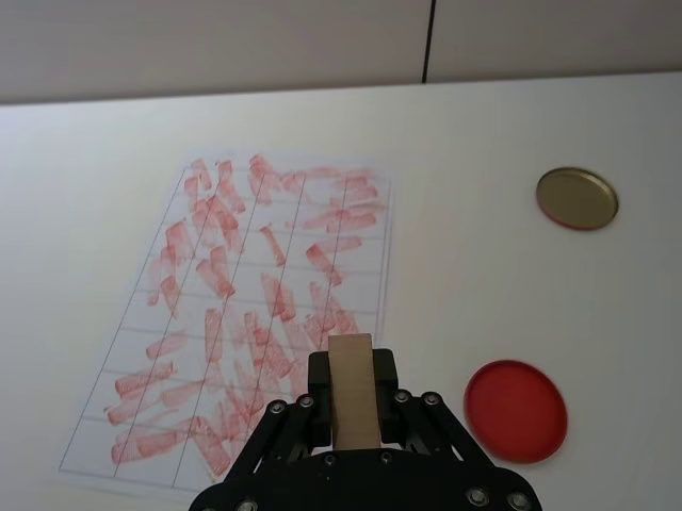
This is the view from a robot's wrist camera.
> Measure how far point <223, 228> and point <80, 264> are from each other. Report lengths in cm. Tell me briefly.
Straight-line distance, point <223, 228> to point <80, 264>: 12.3 cm.
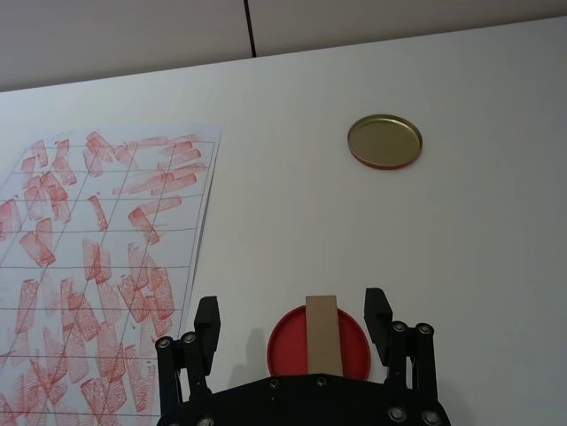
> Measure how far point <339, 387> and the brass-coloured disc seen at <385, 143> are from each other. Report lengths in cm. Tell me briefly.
Straight-line distance, point <339, 387> to the brass-coloured disc seen at <385, 143>: 24.7 cm.
